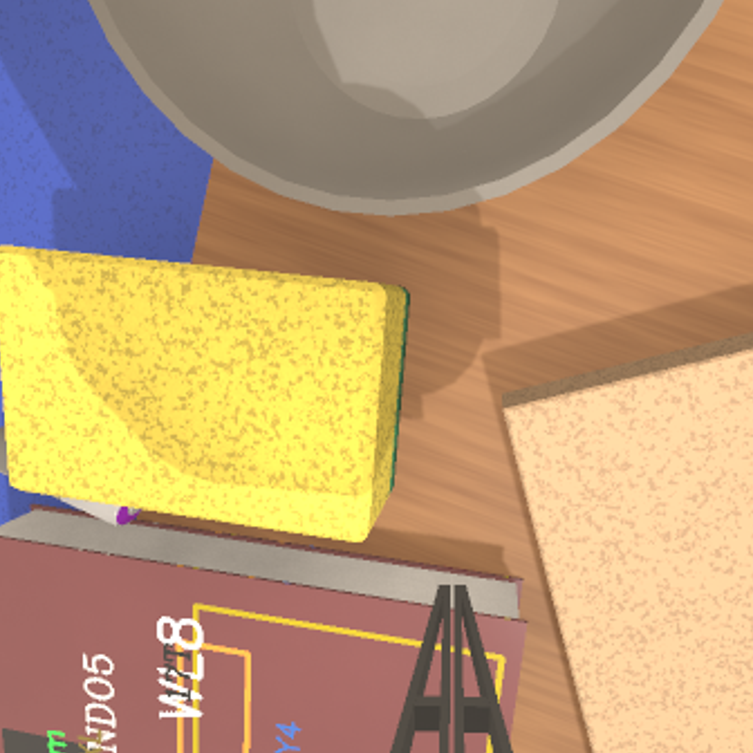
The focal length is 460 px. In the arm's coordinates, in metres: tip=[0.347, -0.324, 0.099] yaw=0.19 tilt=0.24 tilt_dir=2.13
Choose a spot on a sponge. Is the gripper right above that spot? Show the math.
Sponge: at (200, 388)
Spot straight below the gripper: (466, 496)
Offset right in the image ~ -0.063 m
Offset up in the image ~ 0.041 m
Image right, in the arm's axes = (cos(yaw), sin(yaw)) = (cos(0.19), sin(0.19)) = (0.982, 0.189)
Image up, in the arm's axes = (-sin(yaw), cos(yaw)) = (-0.189, 0.982)
Move = offset right * image right + offset up * image up = -0.063 * (0.982, 0.189) + 0.041 * (-0.189, 0.982) = (-0.070, 0.028) m
Goal = tip + move = (0.347, -0.324) + (-0.070, 0.028) = (0.277, -0.296) m
Length of the move = sqrt((-0.070)**2 + 0.028**2) = 0.075 m
Lined up (within 0.02 m)? 0.075 >= 0.02, so no
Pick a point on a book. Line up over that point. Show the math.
Book: at (214, 666)
Spot straight below the gripper: (466, 496)
Offset right in the image ~ -0.076 m
Offset up in the image ~ -0.050 m
Image right, in the arm's axes = (cos(yaw), sin(yaw)) = (cos(0.19), sin(0.19)) = (0.982, 0.189)
Image up, in the arm's axes = (-sin(yaw), cos(yaw)) = (-0.189, 0.982)
Move = offset right * image right + offset up * image up = -0.076 * (0.982, 0.189) + (-0.050) * (-0.189, 0.982) = (-0.065, -0.063) m
Goal = tip + move = (0.347, -0.324) + (-0.065, -0.063) = (0.282, -0.387) m
Length of the move = sqrt((-0.065)**2 + (-0.063)**2) = 0.091 m
Lined up already (within 0.02 m)? 0.091 >= 0.02, so no
